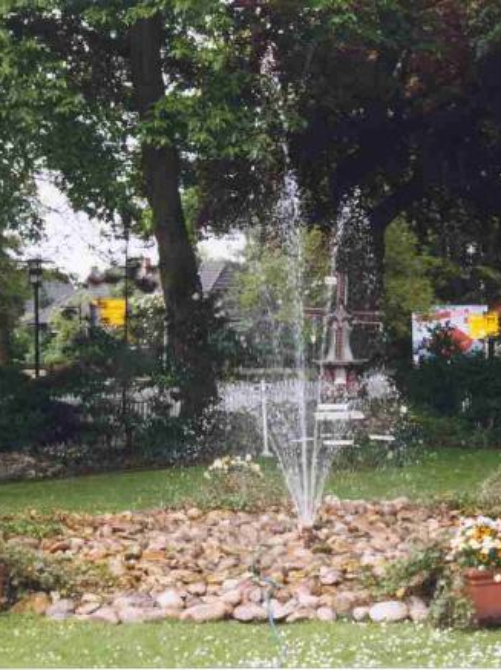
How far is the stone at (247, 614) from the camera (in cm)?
724.6
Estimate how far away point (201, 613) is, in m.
7.31
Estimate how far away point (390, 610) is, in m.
7.11
